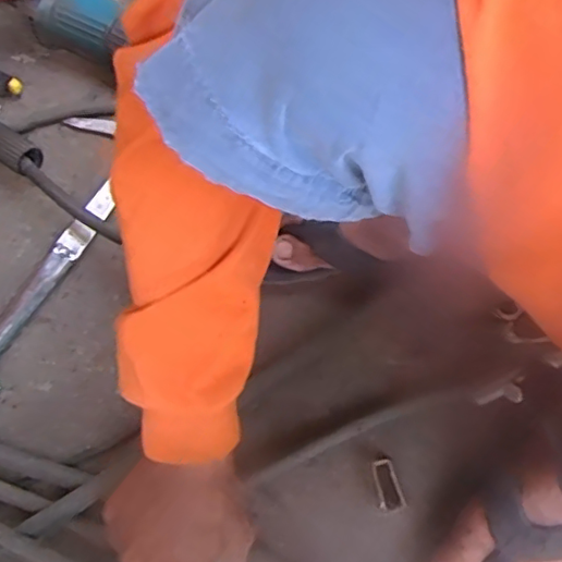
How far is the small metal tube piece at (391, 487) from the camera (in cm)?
49.1
